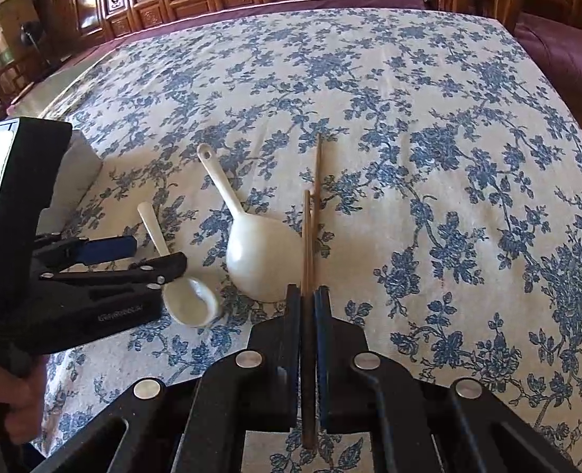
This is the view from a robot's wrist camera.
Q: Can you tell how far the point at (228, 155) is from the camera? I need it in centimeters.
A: 30.8 cm
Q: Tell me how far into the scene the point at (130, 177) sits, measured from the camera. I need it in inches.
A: 12.6 in
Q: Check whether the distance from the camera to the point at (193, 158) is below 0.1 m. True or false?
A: false
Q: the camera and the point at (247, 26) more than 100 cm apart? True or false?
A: false
